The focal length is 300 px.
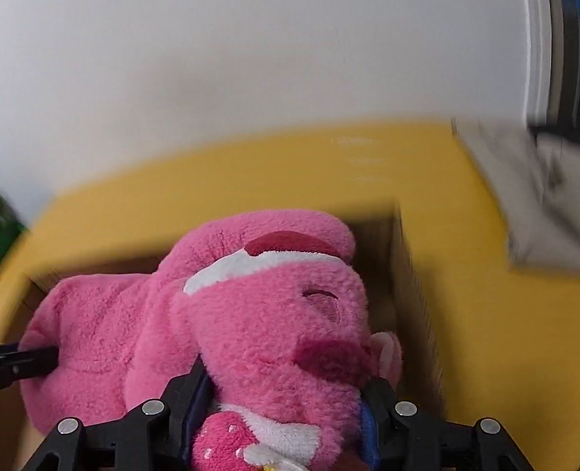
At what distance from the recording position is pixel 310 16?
16.33 inches

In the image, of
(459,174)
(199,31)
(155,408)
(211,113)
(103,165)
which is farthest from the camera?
(103,165)

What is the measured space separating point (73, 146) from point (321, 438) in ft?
2.73

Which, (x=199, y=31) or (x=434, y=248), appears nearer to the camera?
(x=434, y=248)

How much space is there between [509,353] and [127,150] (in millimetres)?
783

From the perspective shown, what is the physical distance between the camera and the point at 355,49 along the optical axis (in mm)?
452

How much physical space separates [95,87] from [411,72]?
2.110ft

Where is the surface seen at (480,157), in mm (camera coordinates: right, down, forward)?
(283, -124, 372)

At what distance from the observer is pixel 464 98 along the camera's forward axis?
1.569 ft

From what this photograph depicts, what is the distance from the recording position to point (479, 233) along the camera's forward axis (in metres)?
0.30

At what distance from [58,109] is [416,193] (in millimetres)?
784

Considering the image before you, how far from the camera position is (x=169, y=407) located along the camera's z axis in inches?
2.84

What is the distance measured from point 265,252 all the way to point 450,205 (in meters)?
0.31

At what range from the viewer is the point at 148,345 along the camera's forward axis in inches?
4.71

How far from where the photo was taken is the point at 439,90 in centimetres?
48.0

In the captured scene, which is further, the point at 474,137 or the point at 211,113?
the point at 211,113

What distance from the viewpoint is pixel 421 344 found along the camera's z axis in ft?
0.52

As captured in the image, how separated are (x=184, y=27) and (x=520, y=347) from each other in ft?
2.17

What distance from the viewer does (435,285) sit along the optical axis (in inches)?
10.33

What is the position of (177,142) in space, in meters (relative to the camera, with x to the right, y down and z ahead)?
(-0.246, -0.213, 0.614)

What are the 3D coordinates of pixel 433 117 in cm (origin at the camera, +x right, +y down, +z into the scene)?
(28.9, -24.5, 52.3)

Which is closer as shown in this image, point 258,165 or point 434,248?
point 434,248

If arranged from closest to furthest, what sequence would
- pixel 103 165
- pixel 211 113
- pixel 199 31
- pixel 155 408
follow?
1. pixel 155 408
2. pixel 199 31
3. pixel 211 113
4. pixel 103 165
